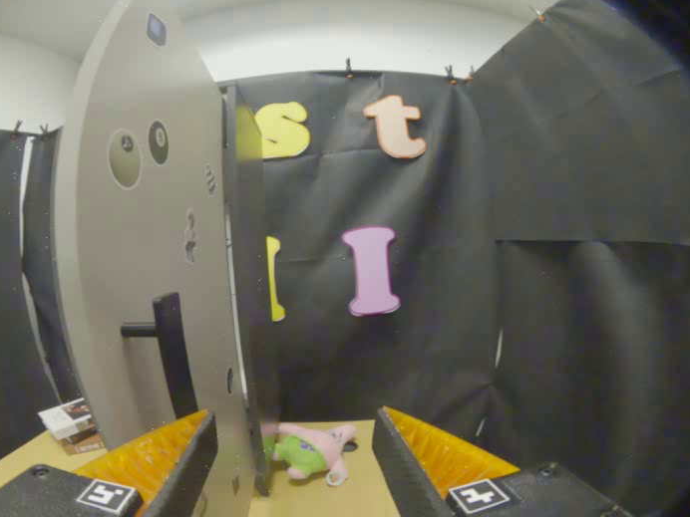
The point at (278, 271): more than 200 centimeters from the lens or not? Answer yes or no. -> No
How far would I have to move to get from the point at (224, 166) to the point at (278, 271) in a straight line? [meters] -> 0.59
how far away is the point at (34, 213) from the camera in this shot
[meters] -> 0.90
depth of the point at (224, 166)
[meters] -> 0.47
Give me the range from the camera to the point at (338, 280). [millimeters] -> 1029
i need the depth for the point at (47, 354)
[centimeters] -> 88
